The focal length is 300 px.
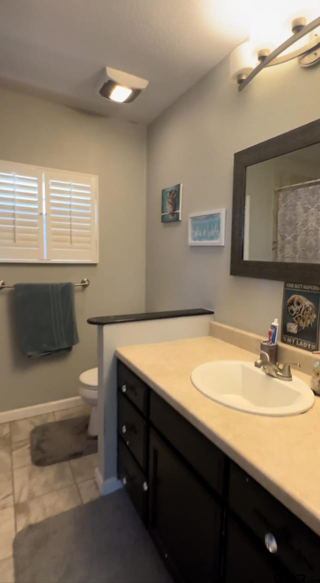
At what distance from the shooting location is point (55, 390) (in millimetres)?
2414

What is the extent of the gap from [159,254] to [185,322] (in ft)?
2.86

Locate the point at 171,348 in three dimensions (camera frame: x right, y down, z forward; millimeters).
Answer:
(60, 288, 1521)

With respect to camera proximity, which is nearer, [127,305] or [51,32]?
[51,32]

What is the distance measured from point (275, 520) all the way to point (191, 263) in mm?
1509

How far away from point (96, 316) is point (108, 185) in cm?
107

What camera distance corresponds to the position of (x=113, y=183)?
244cm

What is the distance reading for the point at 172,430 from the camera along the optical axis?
1049mm

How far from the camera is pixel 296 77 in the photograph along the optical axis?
1.24m

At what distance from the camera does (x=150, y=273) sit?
256 cm

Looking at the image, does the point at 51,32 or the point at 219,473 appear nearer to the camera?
the point at 219,473

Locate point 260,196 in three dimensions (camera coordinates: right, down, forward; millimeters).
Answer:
(482, -454, 1433)

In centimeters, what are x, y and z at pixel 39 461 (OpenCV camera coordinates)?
(-75, 105, 184)

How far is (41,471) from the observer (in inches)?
69.5

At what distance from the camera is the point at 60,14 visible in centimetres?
136

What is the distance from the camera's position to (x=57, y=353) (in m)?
2.37

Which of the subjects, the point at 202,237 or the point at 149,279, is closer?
the point at 202,237

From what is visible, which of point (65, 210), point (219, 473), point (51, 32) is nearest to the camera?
point (219, 473)

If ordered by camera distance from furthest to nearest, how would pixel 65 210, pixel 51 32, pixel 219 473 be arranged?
pixel 65 210 → pixel 51 32 → pixel 219 473

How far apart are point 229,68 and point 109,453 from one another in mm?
2115

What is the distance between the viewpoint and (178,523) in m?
1.05

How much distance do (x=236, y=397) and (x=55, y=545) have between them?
40.9 inches

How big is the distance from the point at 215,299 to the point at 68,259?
1.20 meters
